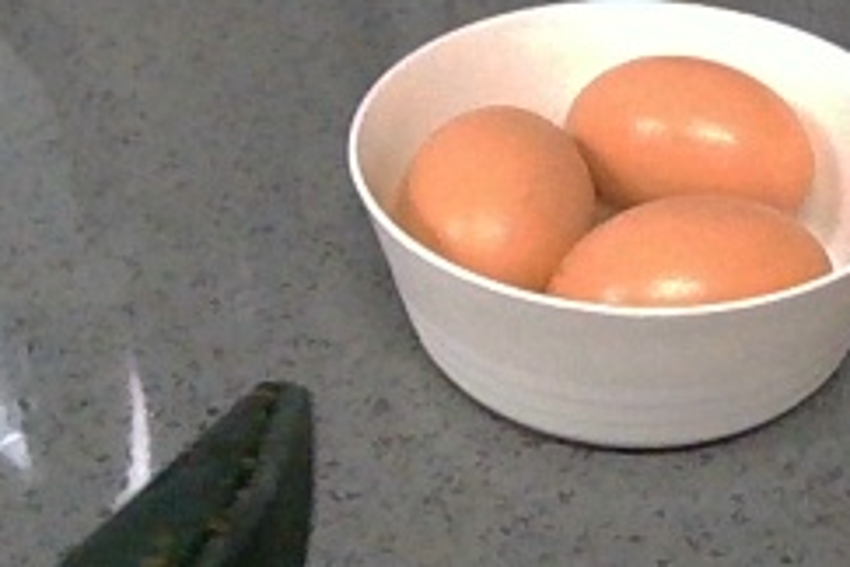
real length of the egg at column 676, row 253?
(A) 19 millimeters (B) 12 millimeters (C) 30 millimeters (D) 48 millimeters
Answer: D
